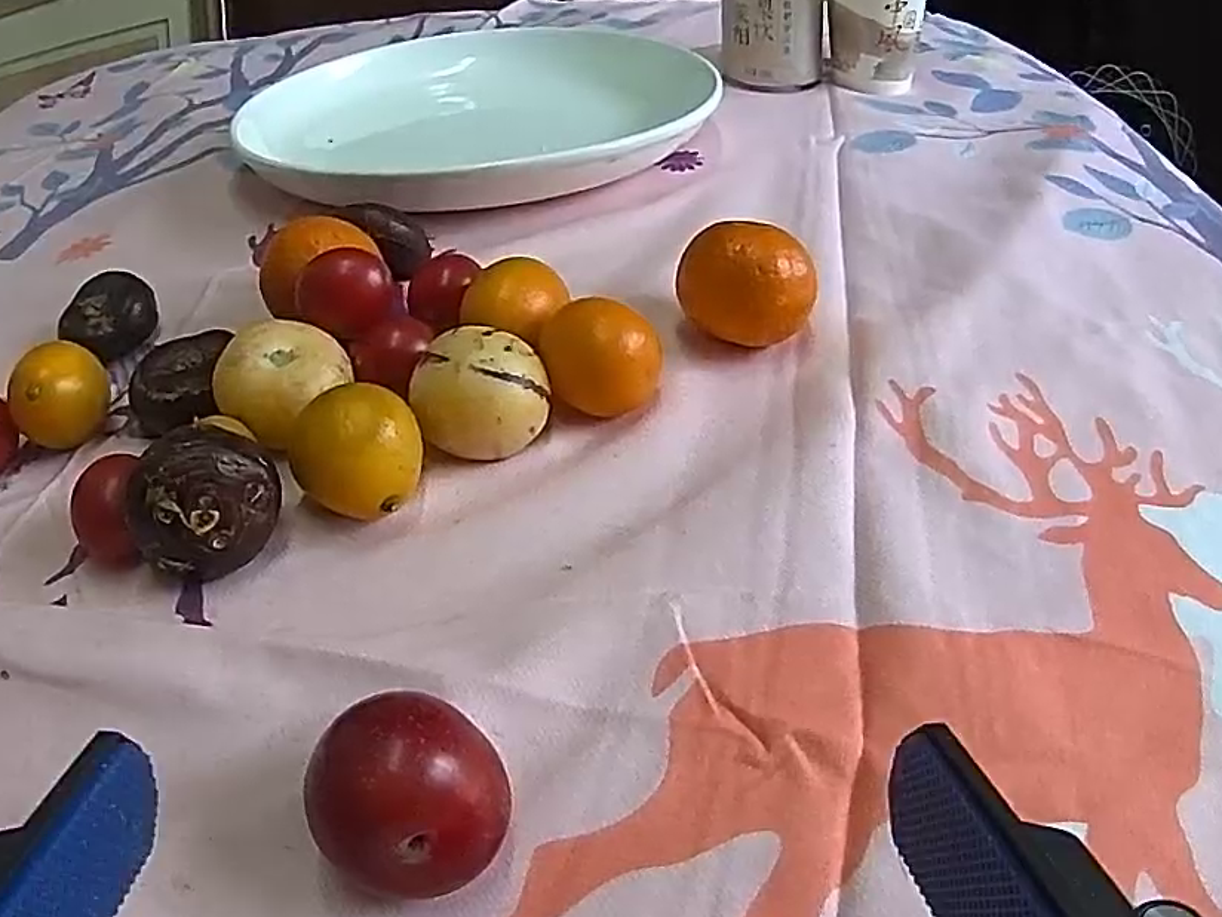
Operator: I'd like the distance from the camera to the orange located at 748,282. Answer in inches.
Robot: Estimated at 11 inches.
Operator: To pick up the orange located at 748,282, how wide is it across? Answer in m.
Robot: Around 0.05 meters, I'd say.
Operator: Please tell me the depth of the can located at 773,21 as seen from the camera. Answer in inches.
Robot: Looks like 19 inches.
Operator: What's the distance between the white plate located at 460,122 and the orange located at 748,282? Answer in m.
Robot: My estimate is 0.27 meters.
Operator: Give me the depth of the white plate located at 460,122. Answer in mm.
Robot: Roughly 480 millimeters from the viewpoint.
